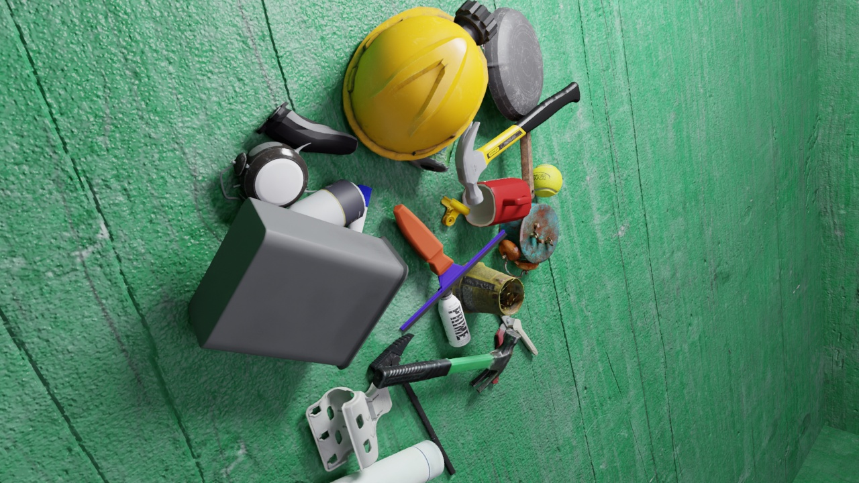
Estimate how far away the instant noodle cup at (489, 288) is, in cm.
111.7
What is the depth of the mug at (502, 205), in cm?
110.5
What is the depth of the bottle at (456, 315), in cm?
110.7
